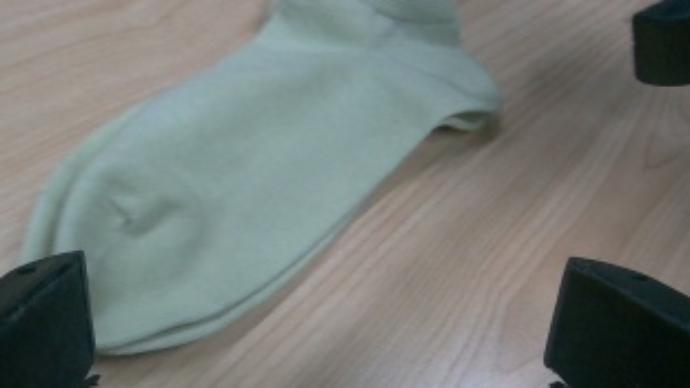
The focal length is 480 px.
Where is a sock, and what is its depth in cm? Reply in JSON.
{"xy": [214, 185], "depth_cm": 15.9}
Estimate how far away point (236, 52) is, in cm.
18.5
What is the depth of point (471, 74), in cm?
20.2
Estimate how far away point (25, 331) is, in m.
0.069
